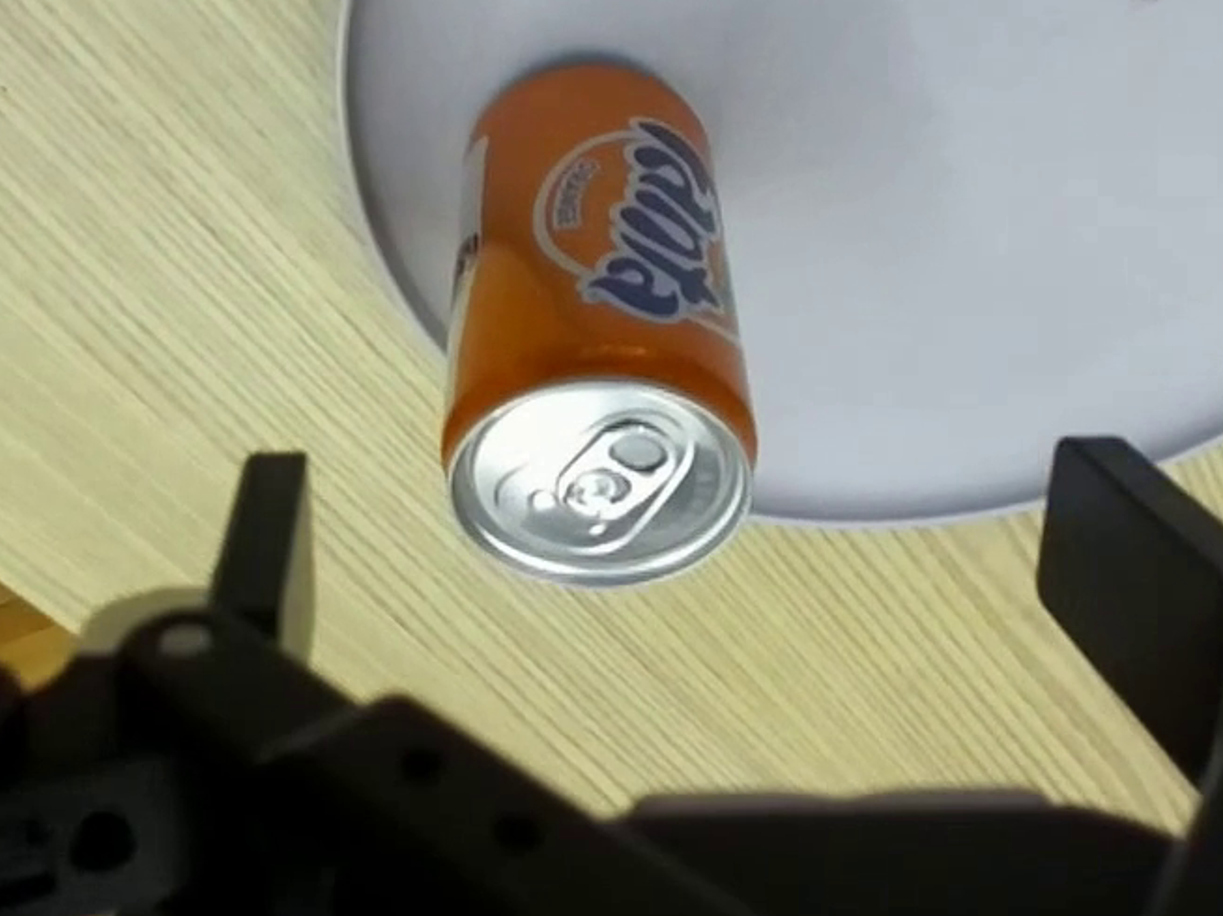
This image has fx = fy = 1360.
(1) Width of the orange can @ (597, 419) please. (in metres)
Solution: Roughly 0.051m
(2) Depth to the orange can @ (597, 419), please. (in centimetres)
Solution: Roughly 23.3cm
